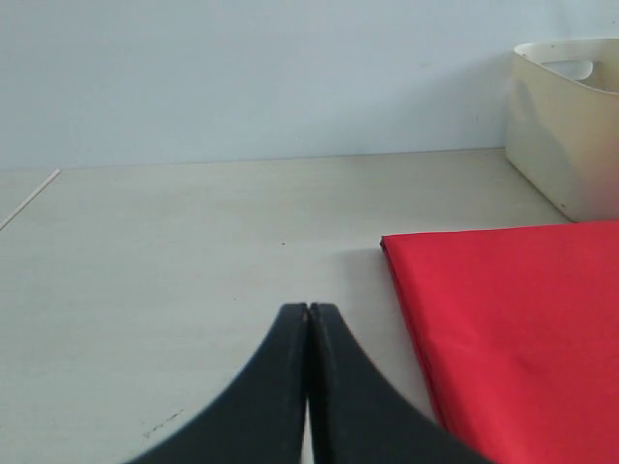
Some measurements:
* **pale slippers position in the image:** Not in the image
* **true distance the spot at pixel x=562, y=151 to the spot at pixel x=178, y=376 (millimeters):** 436
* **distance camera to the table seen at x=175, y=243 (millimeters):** 520
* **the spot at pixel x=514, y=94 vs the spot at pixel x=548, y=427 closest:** spot at pixel x=548, y=427
